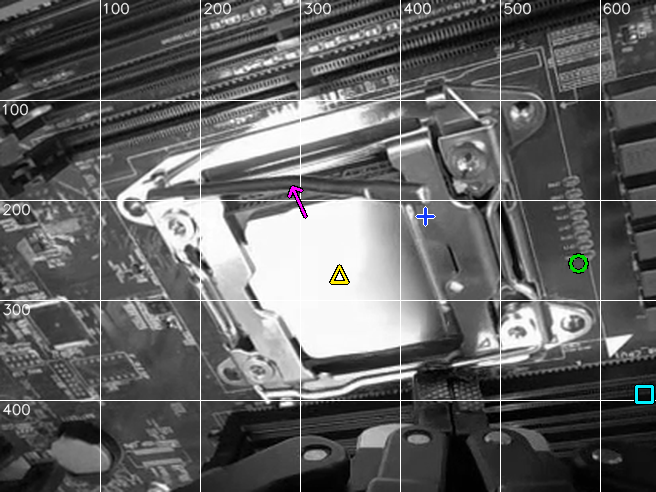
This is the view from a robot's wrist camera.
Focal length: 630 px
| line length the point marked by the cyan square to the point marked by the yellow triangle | 8 cm. |
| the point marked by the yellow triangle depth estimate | 15 cm. |
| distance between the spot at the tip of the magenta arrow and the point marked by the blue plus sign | 3 cm. |
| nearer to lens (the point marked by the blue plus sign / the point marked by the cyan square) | The point marked by the blue plus sign. |
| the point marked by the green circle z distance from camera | 14 cm. |
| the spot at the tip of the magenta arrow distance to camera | 14 cm. |
